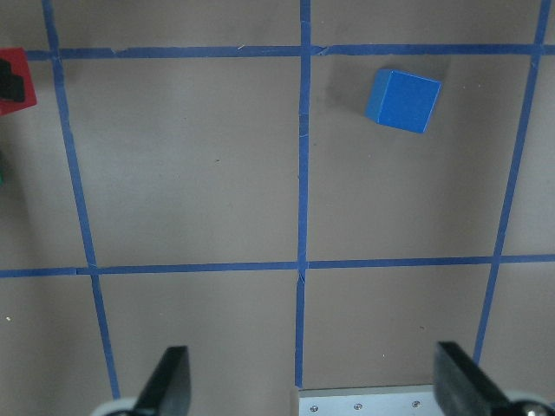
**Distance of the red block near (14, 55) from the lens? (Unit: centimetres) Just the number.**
34.1

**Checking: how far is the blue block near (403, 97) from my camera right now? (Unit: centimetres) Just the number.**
37.1

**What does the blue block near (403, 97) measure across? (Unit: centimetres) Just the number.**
6.2

